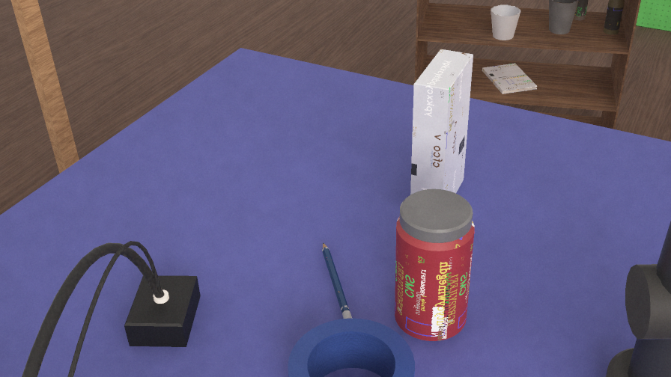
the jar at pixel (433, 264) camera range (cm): 69.7
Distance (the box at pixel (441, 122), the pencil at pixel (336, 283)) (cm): 20.4
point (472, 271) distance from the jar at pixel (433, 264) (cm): 15.7
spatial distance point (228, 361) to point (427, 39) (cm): 186.9
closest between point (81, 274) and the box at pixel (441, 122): point (81, 274)
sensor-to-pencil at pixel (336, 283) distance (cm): 82.0
